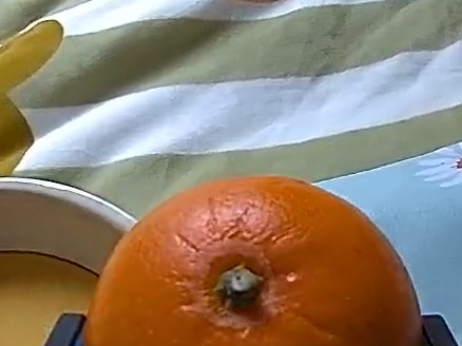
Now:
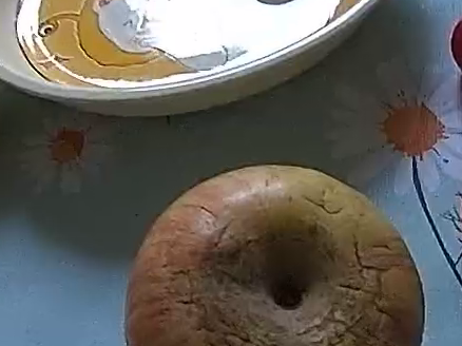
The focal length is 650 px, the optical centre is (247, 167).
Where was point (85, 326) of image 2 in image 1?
out of view
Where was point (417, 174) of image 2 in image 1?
out of view
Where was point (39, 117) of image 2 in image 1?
out of view
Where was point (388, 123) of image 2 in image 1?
out of view
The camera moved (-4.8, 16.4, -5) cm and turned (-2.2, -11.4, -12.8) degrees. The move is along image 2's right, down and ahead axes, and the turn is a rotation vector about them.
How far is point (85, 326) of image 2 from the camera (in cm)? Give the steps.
Match in image 1: out of view, so can't triangulate
Estimated depth ≈ 20.0 cm
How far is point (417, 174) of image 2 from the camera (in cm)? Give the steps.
Match in image 1: out of view, so can't triangulate
Estimated depth ≈ 21.4 cm
